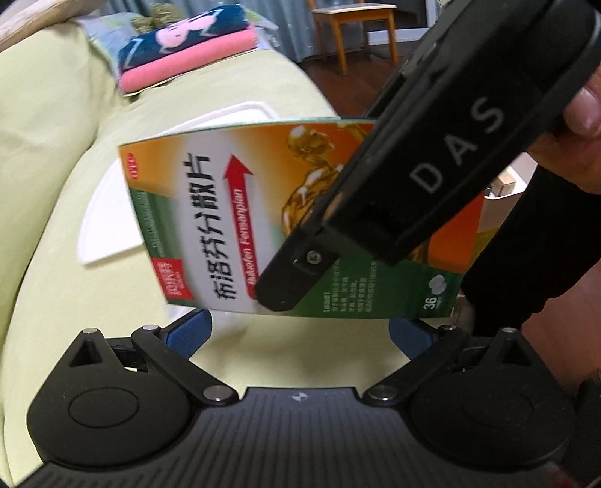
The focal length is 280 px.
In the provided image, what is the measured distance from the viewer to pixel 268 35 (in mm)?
1338

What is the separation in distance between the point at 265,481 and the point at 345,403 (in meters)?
0.028

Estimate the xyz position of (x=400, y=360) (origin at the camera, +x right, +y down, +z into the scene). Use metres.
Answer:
(0.061, 0.071, 0.155)

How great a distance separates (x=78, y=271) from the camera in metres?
0.266

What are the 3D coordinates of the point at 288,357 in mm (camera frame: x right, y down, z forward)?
(-8, 73, 172)

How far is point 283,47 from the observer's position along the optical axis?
154.7cm

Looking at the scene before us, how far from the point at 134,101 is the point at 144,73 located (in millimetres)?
109

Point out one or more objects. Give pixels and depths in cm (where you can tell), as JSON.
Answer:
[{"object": "soft yellow-green sofa", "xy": [49, 157]}, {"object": "wooden chair", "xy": [354, 16], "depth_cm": 111.2}]

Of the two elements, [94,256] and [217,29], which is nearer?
[94,256]

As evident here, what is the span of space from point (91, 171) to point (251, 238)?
53.1cm

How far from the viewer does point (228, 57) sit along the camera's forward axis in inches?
29.73

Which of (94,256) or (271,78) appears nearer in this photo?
(94,256)

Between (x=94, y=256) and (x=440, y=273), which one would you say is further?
(x=94, y=256)

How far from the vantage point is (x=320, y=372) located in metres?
0.162

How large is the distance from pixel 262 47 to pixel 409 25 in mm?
1640

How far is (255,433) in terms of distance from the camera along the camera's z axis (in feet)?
0.156

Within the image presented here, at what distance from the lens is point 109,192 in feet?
1.066

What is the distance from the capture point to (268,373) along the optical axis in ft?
0.552
